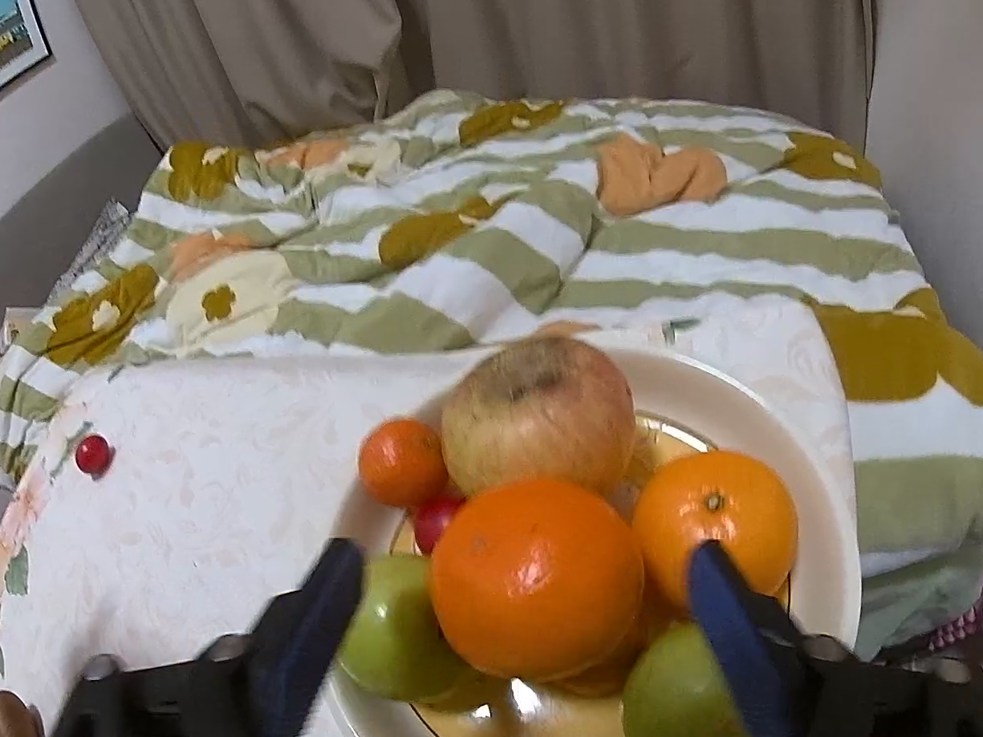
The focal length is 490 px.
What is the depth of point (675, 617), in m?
0.15
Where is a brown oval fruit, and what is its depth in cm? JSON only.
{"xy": [545, 408], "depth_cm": 15.4}
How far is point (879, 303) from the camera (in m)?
0.45
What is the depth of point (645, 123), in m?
0.83
